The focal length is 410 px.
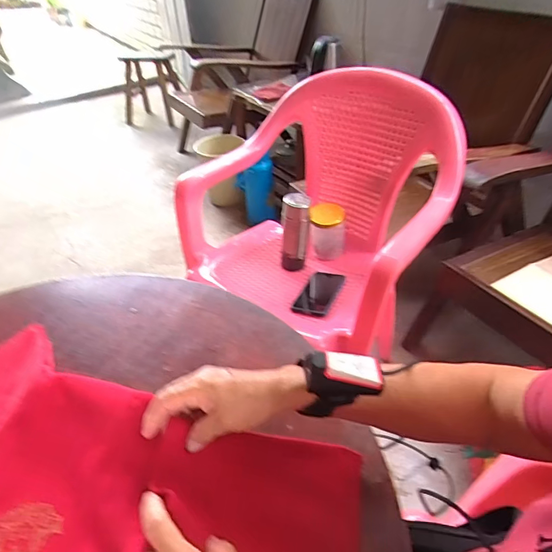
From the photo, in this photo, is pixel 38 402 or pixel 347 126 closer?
pixel 38 402

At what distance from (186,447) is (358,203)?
2.402ft

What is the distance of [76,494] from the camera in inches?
16.46

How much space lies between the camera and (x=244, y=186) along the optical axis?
5.271 feet

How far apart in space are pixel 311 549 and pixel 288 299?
551 mm

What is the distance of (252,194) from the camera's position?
5.447ft

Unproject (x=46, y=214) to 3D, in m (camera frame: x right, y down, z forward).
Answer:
(-0.964, -0.259, 1.720)

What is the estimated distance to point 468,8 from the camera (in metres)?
1.129

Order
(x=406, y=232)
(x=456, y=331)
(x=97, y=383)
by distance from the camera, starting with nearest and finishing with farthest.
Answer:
(x=97, y=383)
(x=406, y=232)
(x=456, y=331)

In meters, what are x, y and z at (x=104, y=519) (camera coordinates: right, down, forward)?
(-0.166, 0.236, 0.396)

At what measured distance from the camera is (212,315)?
24.62 inches

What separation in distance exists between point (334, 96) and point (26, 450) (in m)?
0.876

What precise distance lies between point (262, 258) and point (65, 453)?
0.629 meters

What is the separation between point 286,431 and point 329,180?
0.682 metres

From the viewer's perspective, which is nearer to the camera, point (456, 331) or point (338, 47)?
point (456, 331)

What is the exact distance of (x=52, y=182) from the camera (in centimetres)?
182.8

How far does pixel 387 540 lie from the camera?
400 millimetres

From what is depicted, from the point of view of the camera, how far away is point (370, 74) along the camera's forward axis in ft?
2.863

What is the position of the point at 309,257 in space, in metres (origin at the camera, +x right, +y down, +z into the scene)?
(0.081, -0.046, 0.994)

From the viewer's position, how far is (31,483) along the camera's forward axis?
42.8 centimetres

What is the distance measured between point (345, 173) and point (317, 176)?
6.8 centimetres

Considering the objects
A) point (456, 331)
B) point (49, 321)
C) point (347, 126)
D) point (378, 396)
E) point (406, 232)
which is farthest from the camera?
point (456, 331)
